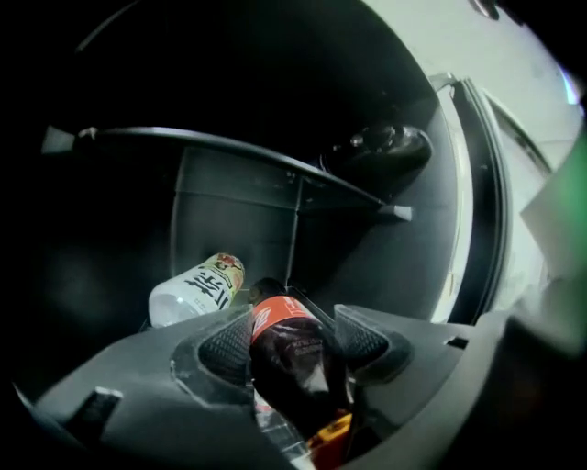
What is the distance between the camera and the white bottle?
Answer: The depth is 14.2 cm.
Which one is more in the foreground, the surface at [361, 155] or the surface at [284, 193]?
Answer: The surface at [361, 155] is in front.
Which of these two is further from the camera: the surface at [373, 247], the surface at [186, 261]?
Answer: The surface at [186, 261] is more distant.
